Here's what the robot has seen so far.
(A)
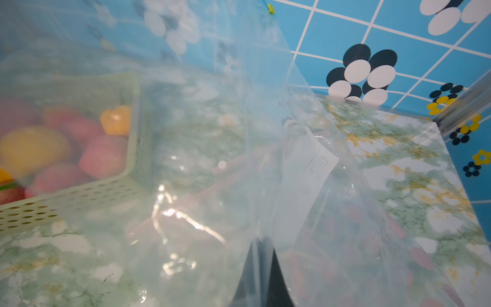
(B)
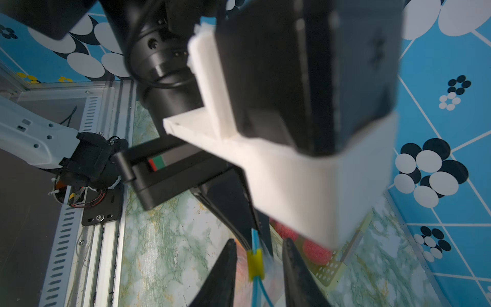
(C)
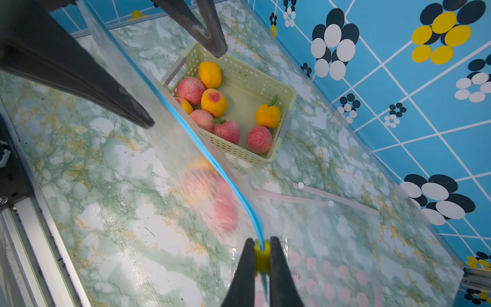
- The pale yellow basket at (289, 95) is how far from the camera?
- 0.458 m
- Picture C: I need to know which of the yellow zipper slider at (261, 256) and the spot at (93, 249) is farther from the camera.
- The spot at (93, 249)
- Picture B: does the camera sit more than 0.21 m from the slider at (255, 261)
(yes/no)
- No
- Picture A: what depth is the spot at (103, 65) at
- 0.438 m
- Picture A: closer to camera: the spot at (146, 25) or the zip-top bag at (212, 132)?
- The zip-top bag at (212, 132)
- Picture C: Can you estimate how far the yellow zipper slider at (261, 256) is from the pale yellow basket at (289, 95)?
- 0.427 m
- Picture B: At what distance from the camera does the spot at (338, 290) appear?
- 0.406 m
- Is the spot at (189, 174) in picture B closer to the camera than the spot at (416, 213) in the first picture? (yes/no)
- Yes
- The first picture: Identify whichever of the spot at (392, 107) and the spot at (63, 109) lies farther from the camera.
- The spot at (392, 107)
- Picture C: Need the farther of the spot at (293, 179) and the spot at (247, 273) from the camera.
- The spot at (293, 179)
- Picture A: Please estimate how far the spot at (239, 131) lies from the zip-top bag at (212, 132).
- 0.057 m
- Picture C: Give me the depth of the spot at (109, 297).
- 0.302 m
